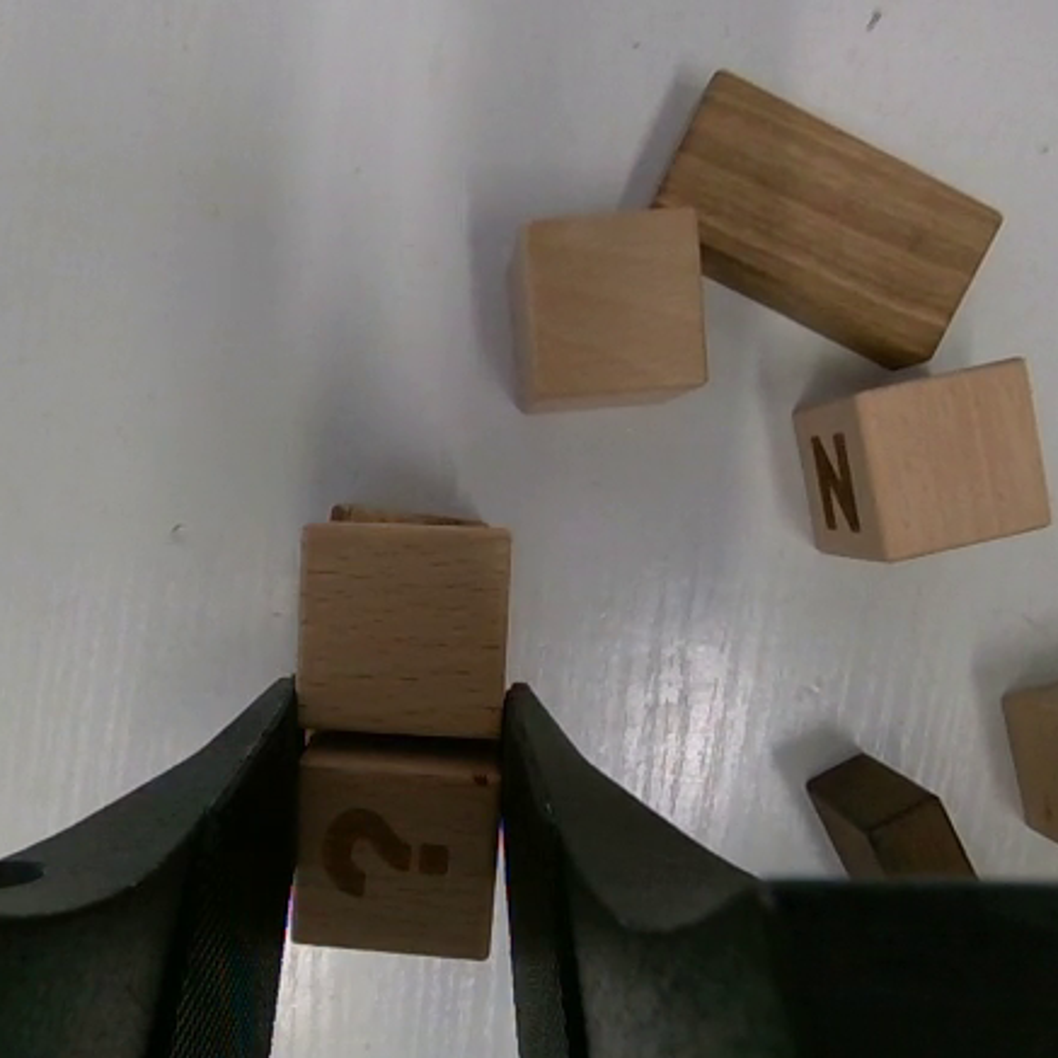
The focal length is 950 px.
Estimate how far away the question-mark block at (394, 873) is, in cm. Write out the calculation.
Real size ~ 3.0 cm
Edge pixels: (390, 949), (403, 738)
Size in the image = sqrt((403 - 390)**2 + (949 - 738)**2) = 211 px
Distance = focal length * real size / size in the image = 950 * 3.0 / 211 = 13.5 cm
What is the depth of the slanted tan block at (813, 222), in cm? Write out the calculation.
Real size ~ 5.8 cm
Edge pixels: (679, 154), (959, 297)
Size in the image = sqrt((959 - 679)**2 + (297 - 154)**2) = 314 px
Distance = focal length * real size / size in the image = 950 * 5.8 / 314 = 17.5 cm
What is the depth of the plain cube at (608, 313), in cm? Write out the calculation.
Real size ~ 3.1 cm
Edge pixels: (602, 216), (614, 402)
Size in the image = sqrt((614 - 602)**2 + (402 - 216)**2) = 186 px
Distance = focal length * real size / size in the image = 950 * 3.1 / 186 = 15.8 cm
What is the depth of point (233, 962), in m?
0.099
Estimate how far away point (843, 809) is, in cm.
17.9
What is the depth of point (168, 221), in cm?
18.3
